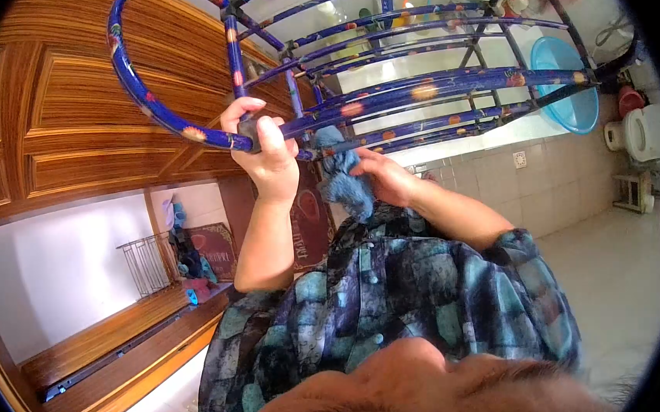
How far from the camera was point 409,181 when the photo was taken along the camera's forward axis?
0.338 meters

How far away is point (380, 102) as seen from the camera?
173mm

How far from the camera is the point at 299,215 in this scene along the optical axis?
159.6cm

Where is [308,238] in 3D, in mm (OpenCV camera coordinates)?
(-148, 223, 1615)

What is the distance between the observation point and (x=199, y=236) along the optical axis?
1866 mm

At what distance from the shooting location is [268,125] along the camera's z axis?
0.616 ft

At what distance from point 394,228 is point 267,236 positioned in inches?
9.70

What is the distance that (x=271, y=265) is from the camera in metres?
0.319

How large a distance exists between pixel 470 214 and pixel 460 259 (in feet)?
0.409

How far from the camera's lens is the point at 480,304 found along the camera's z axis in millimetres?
185

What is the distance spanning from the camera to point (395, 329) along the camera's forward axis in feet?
0.659

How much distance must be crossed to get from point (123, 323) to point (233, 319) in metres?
2.067

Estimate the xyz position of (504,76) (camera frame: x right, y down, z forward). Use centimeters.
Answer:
(14.6, -10.6, 13.7)

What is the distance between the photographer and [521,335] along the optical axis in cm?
13.5

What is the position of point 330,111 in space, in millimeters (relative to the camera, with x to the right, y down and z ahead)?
(1, -78, 187)
